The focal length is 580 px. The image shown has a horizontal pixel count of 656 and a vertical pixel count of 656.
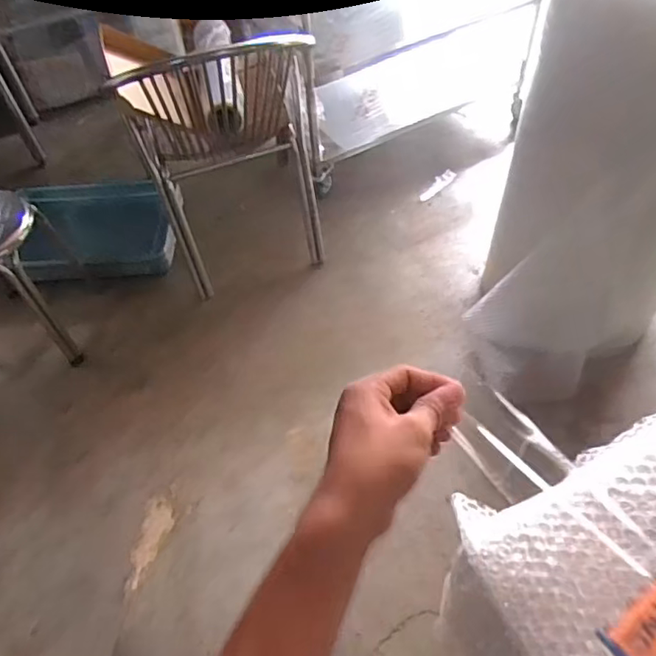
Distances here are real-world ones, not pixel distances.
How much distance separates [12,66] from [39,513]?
1787 millimetres

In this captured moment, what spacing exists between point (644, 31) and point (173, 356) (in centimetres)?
148.4

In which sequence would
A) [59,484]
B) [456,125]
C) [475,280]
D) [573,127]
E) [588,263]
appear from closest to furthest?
1. [573,127]
2. [588,263]
3. [59,484]
4. [475,280]
5. [456,125]

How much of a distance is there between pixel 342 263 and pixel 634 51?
1.084 metres

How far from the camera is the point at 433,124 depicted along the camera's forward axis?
8.818ft

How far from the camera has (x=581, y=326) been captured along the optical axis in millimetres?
1579

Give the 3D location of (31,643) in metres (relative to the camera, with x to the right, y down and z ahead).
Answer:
(-0.727, 0.774, 1.426)

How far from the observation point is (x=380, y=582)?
138.4 centimetres

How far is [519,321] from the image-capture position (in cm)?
166.1

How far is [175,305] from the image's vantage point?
6.459 ft

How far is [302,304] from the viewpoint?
6.411 feet

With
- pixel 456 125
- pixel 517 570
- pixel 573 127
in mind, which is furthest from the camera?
pixel 456 125

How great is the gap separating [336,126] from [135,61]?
1041 millimetres

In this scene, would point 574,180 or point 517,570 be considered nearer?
point 517,570

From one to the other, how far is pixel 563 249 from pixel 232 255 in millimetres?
1419

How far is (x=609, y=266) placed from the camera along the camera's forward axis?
4.836 feet

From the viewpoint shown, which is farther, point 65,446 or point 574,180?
point 65,446

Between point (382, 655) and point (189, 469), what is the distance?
693 millimetres

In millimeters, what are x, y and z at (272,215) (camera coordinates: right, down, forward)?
(-242, -490, 2535)

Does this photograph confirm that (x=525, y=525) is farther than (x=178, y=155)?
No

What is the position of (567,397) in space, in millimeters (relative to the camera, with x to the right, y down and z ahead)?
(680, 198, 1655)

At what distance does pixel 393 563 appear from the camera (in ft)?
4.585

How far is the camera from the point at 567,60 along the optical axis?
4.130ft
